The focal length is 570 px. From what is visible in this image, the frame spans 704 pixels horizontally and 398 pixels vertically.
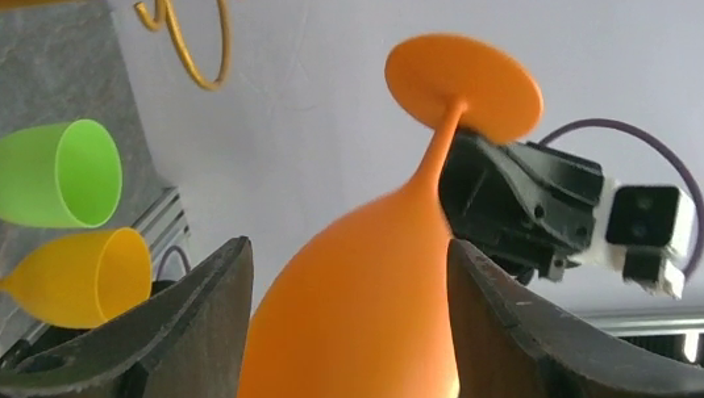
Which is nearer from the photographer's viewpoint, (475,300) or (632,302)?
(475,300)

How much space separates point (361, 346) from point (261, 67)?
0.699m

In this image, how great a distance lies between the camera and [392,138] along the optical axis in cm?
84.9

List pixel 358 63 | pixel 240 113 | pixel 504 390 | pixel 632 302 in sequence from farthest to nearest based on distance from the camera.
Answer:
1. pixel 632 302
2. pixel 240 113
3. pixel 358 63
4. pixel 504 390

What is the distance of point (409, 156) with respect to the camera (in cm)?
85.9

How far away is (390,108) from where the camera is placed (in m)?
0.829

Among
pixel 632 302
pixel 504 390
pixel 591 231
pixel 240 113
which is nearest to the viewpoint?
pixel 504 390

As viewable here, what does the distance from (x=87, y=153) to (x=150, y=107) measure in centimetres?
41.2

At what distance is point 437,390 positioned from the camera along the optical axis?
19.0cm

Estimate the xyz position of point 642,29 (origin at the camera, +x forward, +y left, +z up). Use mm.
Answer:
(739, -388, 226)

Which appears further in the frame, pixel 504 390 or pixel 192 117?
pixel 192 117

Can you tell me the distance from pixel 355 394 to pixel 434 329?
36 mm

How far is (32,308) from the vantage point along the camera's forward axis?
464 millimetres

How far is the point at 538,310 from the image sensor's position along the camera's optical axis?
0.093 m

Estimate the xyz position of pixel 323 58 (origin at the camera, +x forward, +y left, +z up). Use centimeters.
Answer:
(80.9, 4.1, 20.2)

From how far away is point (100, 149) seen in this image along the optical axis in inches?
18.29

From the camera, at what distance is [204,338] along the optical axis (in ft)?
0.317

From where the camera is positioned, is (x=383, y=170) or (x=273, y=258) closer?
(x=383, y=170)

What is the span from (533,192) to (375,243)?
148 mm

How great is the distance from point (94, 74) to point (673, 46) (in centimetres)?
76.6

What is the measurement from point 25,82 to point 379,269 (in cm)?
56.6

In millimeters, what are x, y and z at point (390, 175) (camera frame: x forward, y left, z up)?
(876, -59, 37)

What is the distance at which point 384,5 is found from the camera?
768mm
